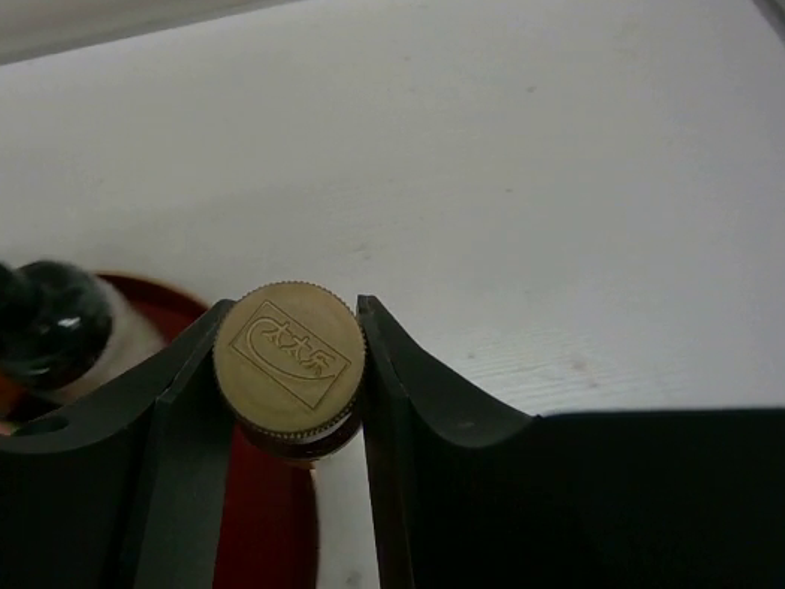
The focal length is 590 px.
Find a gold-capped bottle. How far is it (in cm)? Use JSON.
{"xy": [287, 362], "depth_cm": 11.3}
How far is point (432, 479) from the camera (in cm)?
5.0
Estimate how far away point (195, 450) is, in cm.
9.4
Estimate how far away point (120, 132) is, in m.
0.46
